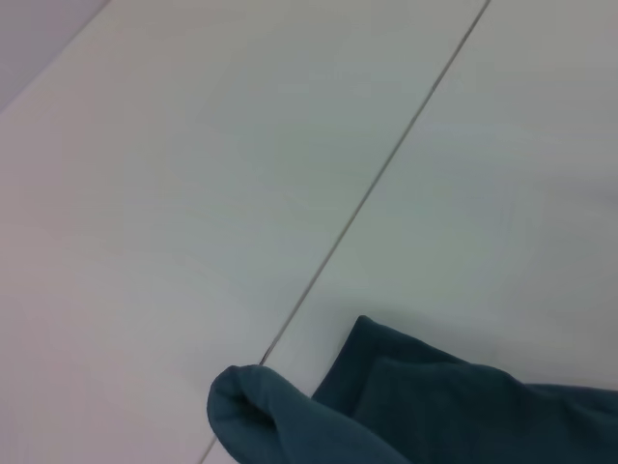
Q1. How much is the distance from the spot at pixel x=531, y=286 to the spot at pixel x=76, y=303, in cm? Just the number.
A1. 38.4

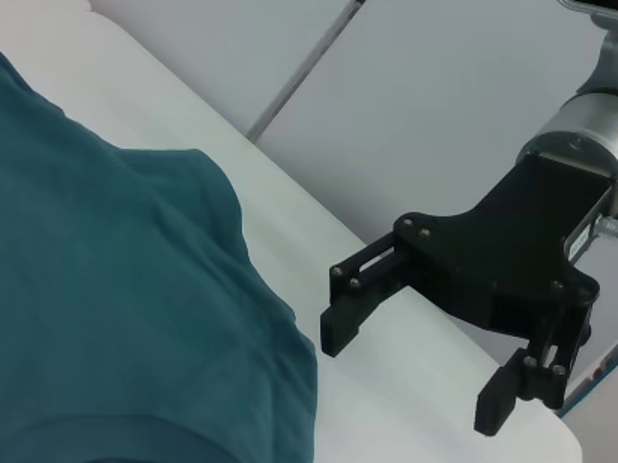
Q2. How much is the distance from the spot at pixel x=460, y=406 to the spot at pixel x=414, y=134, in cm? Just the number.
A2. 25.2

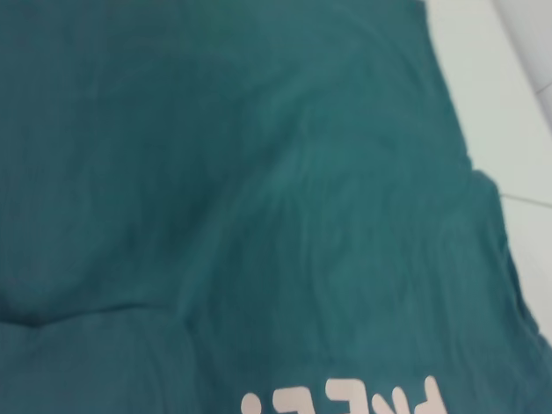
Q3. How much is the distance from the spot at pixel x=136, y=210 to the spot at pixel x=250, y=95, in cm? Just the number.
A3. 14.3

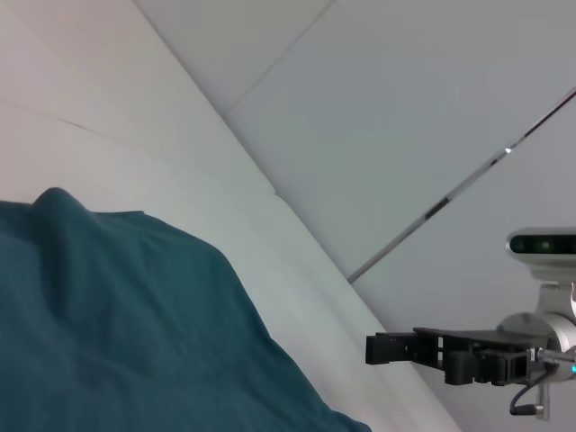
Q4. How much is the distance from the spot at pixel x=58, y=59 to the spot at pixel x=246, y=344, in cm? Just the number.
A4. 35.7

